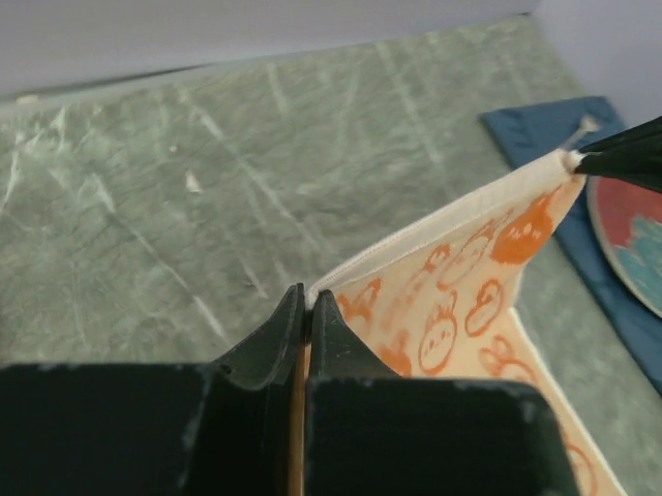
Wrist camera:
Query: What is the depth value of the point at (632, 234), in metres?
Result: 0.476 m
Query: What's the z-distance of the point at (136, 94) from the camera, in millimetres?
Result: 310 mm
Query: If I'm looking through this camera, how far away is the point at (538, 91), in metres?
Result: 0.549 m
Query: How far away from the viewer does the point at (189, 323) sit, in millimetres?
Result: 261 mm
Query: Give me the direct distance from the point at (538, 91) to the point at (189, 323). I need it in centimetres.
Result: 54.4 cm
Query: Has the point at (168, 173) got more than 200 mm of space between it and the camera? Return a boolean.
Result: true
